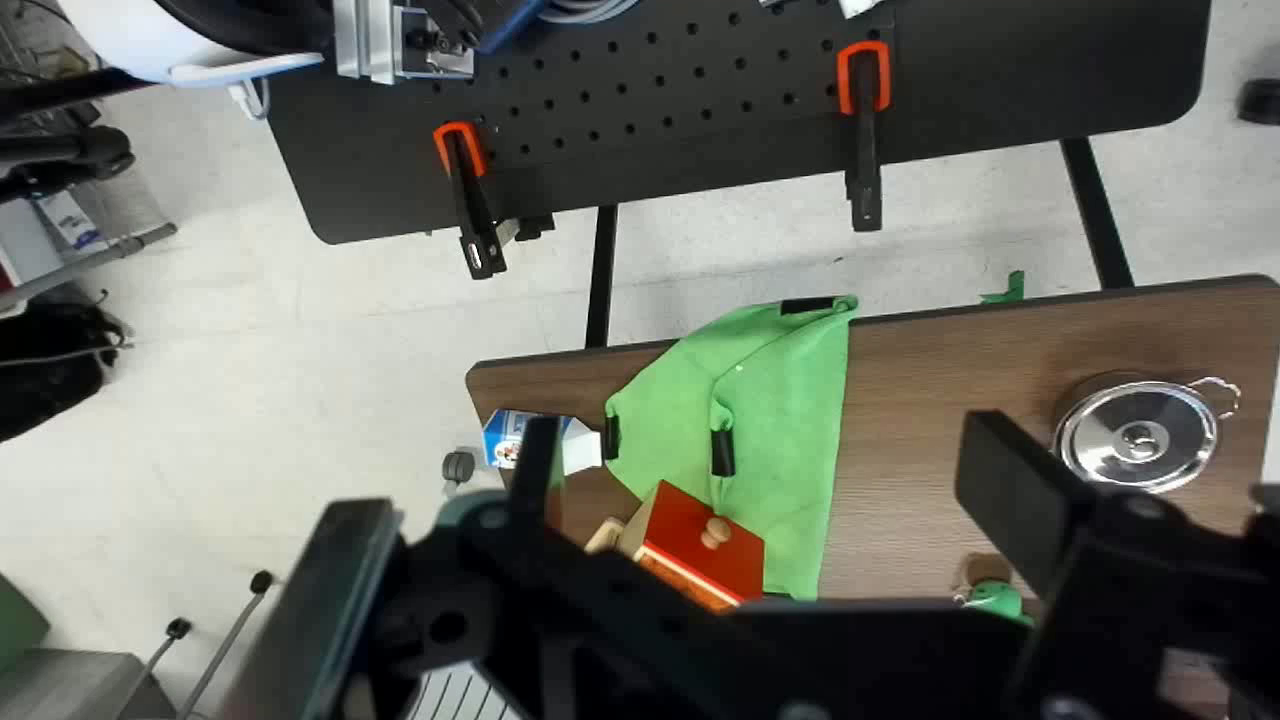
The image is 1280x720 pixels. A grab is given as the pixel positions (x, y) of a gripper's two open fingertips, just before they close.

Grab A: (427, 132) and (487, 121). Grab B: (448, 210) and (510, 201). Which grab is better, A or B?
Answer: B

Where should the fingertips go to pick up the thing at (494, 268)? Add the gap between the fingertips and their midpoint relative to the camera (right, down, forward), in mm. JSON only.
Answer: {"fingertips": [[447, 224], [507, 174]], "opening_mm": 68, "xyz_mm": [-124, -124, 556]}

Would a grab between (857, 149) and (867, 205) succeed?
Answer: No

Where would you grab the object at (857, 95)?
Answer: [[832, 141], [893, 134]]

